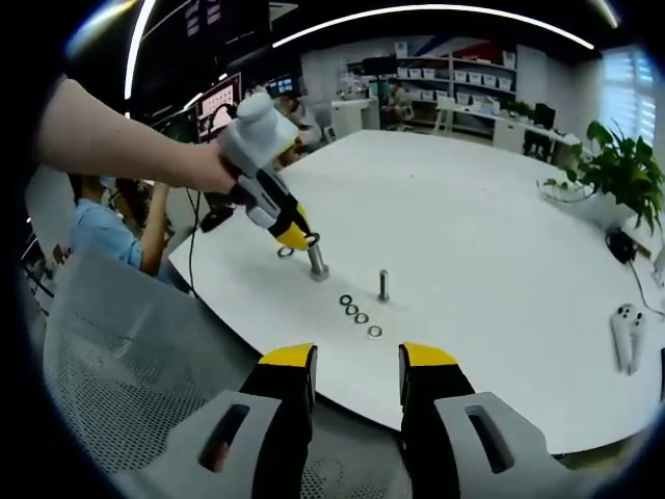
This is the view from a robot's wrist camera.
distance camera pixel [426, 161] Approx. 703 mm.
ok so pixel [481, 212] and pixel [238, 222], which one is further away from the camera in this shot Pixel [238, 222].
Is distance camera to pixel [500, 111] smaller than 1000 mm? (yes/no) No.
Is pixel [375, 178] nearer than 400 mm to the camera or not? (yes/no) No.
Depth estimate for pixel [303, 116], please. Approx. 2206 mm.
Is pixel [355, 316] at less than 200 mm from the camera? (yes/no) No.
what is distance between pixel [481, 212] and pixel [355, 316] Approx. 380 mm.
